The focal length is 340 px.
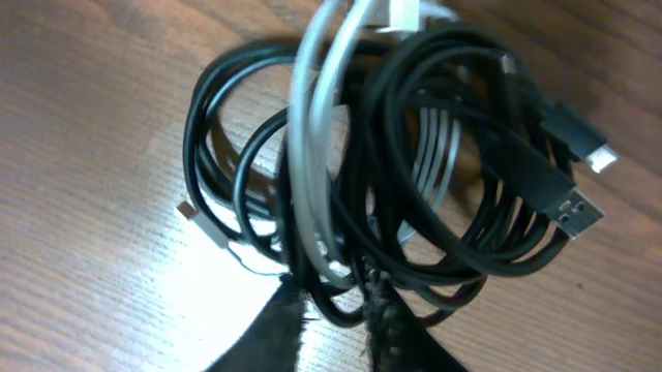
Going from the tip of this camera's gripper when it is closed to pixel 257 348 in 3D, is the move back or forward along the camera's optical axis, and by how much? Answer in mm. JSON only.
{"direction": "back", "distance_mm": 36}

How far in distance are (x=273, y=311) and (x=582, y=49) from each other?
0.479ft

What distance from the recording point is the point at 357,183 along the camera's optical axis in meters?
0.113

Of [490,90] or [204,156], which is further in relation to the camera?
[204,156]

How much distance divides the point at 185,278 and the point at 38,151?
0.088 m

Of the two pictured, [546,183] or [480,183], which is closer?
[546,183]

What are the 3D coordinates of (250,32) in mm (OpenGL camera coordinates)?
(-31, 61, -134)

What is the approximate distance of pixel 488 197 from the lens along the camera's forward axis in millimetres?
129

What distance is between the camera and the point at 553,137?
10.9 cm

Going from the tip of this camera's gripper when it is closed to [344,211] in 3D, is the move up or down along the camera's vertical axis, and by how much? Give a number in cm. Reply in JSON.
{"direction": "up", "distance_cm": 2.6}

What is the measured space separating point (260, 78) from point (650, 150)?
0.528ft

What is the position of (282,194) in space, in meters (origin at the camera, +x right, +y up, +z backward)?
(-0.015, -0.003, -0.113)

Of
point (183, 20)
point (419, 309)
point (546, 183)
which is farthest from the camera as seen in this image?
point (419, 309)

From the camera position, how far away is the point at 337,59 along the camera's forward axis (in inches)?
4.61

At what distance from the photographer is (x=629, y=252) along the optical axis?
145 millimetres

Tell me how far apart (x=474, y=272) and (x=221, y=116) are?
0.383ft

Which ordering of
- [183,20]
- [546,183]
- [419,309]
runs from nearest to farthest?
[546,183] → [183,20] → [419,309]

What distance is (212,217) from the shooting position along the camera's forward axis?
15.2cm

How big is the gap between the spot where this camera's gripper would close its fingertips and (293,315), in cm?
1.6

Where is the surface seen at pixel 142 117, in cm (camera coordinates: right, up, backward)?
(-8.1, 2.9, -14.5)

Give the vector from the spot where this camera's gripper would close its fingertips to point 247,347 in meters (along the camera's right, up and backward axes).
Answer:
(-0.014, 0.006, 0.036)

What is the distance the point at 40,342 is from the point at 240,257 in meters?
0.124

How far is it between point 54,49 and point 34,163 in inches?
2.10

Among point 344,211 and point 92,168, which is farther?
point 92,168

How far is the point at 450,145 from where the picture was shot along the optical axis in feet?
0.438

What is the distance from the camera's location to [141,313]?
0.554 ft

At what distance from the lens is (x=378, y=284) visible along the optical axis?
0.084 m
